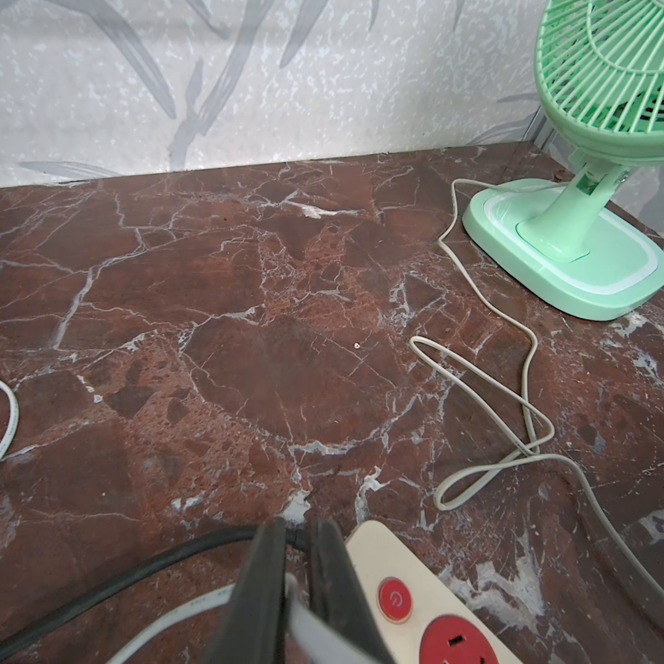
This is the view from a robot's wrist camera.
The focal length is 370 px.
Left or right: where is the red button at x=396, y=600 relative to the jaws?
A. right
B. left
A
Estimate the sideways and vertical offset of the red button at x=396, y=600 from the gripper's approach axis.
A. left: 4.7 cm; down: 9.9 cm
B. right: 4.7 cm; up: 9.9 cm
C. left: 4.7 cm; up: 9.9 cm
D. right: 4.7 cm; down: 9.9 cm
D
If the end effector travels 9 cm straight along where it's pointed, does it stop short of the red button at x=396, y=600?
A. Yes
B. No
B
